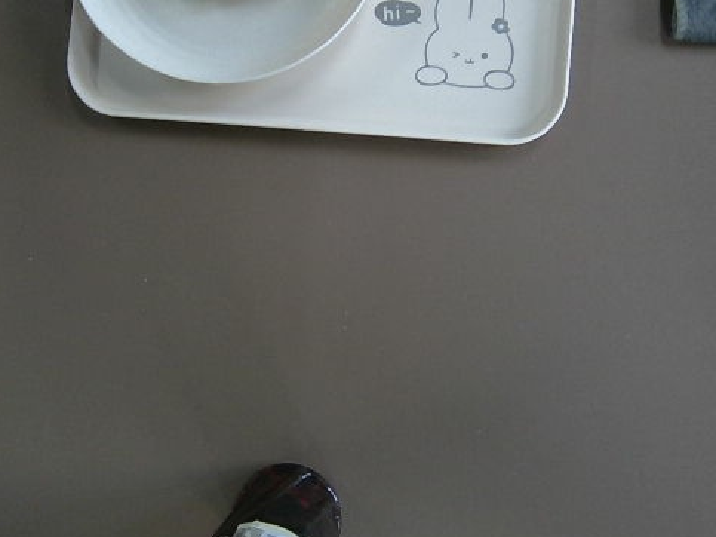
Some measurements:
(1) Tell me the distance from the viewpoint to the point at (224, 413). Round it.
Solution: 43 cm
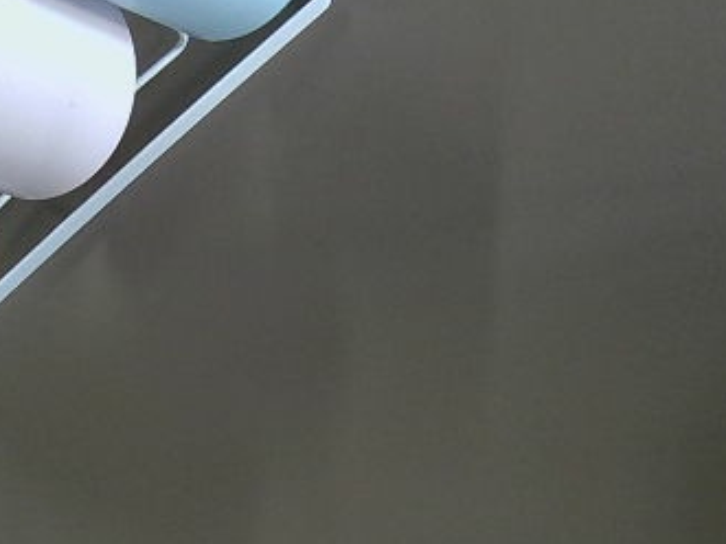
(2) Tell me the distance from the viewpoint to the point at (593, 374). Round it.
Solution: 39 cm
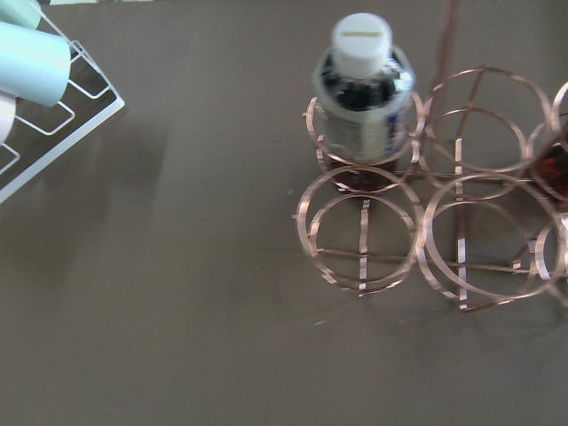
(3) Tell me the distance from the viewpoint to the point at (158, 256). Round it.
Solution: 43 cm
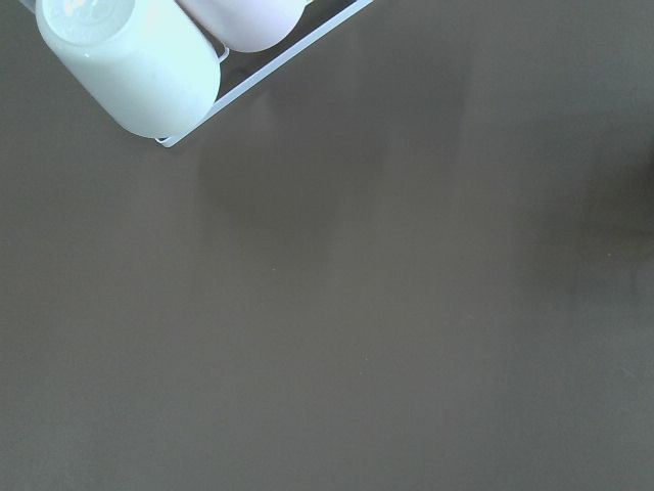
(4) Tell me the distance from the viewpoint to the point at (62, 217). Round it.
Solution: 37 cm
